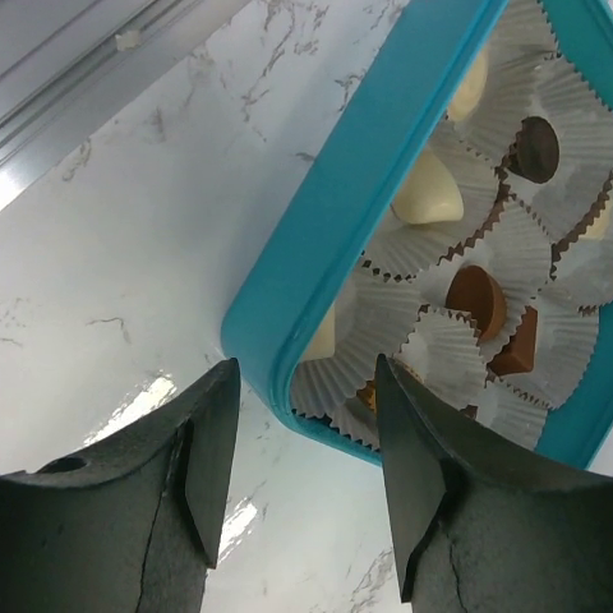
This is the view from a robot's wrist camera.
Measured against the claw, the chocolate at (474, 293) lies right.
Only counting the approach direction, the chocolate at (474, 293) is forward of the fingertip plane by 7.2 centimeters.
